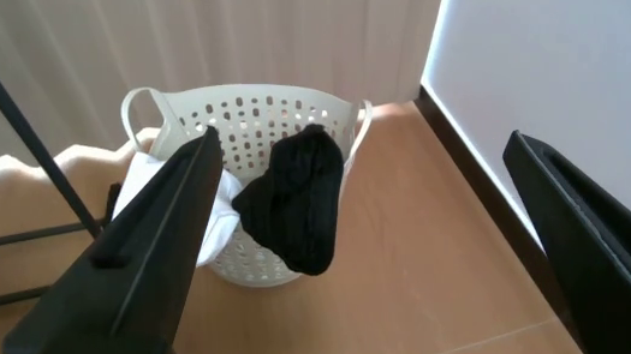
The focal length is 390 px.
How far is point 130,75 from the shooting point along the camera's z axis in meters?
1.059

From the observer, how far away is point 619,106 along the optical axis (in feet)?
2.110

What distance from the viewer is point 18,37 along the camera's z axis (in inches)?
36.62

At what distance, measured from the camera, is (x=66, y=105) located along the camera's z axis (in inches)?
42.22

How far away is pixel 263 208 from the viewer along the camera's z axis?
0.622 meters

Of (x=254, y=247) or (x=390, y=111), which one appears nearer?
(x=254, y=247)

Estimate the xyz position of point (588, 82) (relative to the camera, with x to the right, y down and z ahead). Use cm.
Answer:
(51.5, -17.9, 69.1)

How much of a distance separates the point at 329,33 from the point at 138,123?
2.056ft

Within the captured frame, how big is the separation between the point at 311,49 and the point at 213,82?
0.975ft

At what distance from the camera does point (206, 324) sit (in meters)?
0.847

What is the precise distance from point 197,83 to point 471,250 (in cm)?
86.8

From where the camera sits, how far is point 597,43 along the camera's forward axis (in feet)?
2.159

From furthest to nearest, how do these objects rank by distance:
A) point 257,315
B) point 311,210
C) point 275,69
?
point 275,69 → point 257,315 → point 311,210

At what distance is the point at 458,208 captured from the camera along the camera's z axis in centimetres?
105.2

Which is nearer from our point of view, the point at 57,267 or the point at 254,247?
the point at 254,247

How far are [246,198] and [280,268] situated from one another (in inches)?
8.86

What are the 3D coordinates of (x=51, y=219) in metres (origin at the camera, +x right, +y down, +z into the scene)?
(-0.684, 0.109, 1.036)

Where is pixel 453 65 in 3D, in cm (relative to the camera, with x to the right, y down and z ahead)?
(40.6, -32.7, 110.2)

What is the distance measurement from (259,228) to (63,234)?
2.193ft

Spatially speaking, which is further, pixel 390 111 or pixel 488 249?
pixel 390 111

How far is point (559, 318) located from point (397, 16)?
881 mm

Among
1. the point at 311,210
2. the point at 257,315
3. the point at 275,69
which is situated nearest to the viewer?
the point at 311,210

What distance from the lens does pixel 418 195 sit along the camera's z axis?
3.562ft
